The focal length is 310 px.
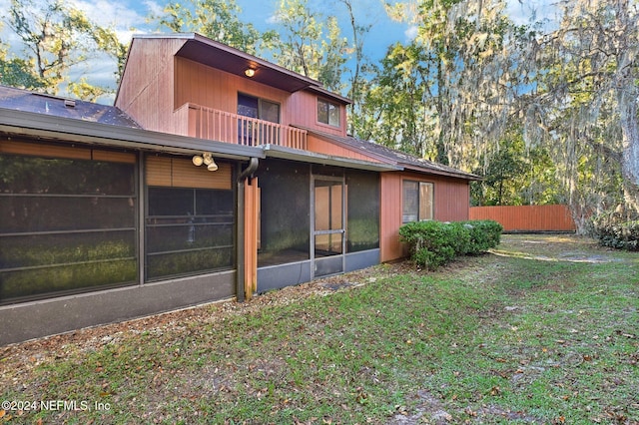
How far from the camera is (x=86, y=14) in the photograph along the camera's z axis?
17.1 metres

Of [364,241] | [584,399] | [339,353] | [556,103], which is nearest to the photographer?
[584,399]

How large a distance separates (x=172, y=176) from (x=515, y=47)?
36.5ft

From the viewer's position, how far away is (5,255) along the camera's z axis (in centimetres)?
335

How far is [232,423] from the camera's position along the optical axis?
2.23m

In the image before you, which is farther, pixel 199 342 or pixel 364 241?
pixel 364 241

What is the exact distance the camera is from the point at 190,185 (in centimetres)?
460

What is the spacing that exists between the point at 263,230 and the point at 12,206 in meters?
3.09

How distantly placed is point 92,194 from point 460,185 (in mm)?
10343

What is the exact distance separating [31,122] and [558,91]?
12.6m

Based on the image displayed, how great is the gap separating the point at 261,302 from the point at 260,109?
633 cm

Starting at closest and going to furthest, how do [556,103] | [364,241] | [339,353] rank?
[339,353] → [364,241] → [556,103]

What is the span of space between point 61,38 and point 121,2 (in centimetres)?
382

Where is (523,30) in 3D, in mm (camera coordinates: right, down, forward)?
(7363, -6571, 11289)

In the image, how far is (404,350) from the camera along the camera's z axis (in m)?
3.37

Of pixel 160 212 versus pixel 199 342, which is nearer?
pixel 199 342

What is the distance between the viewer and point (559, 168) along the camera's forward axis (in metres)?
10.7

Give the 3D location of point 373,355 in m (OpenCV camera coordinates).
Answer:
(0.56, 1.48, 3.24)

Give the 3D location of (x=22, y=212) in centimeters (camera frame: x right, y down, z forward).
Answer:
(-327, 1, 344)

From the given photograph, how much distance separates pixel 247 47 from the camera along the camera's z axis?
63.4 feet

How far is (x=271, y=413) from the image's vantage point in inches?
92.3

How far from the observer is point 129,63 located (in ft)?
34.7

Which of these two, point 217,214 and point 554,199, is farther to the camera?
point 554,199
